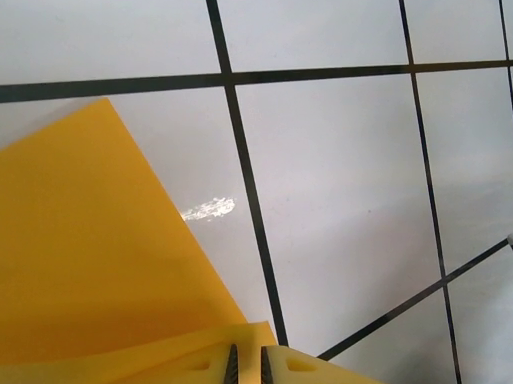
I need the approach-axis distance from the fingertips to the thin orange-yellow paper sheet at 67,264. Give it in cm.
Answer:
approx. 1.1 cm
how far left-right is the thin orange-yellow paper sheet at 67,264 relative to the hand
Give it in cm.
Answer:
4.4 cm left
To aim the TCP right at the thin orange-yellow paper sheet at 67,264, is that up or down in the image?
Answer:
up
